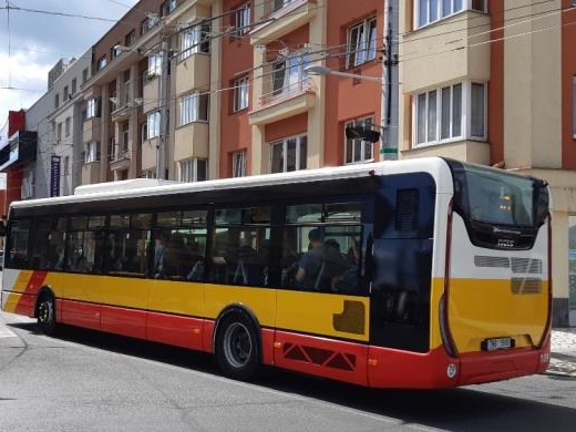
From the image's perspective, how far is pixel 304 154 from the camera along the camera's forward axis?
78.4 ft

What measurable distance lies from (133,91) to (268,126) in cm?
1687

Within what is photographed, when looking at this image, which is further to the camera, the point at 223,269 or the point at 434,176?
the point at 223,269

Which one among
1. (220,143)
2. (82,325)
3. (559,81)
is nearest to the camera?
(82,325)

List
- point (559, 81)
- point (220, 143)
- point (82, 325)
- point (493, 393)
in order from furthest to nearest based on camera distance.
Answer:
point (220, 143) → point (559, 81) → point (82, 325) → point (493, 393)

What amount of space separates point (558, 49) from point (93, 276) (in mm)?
11687

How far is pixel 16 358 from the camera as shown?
1074 centimetres

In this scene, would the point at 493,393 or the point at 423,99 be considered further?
the point at 423,99

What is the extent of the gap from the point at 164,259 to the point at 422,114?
959cm

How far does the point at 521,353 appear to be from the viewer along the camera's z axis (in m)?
8.10

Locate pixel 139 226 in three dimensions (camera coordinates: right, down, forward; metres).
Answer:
(-2.42, 0.17, 11.64)

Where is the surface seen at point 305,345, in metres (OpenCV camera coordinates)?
(0.20, 1.52, 8.52)

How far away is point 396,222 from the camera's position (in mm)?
7762

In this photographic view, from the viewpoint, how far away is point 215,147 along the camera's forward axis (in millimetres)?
29442

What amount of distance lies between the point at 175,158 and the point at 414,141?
15.5 meters

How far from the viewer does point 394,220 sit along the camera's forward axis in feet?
25.5

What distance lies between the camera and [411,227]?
7.60 metres

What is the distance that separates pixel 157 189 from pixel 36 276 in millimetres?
4627

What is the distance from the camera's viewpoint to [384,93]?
46.3ft

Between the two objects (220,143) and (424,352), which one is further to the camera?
(220,143)

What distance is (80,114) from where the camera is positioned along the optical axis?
50.4 meters

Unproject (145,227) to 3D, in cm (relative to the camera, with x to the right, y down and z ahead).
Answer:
(-228, 19, 1149)

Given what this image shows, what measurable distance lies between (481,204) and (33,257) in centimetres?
996
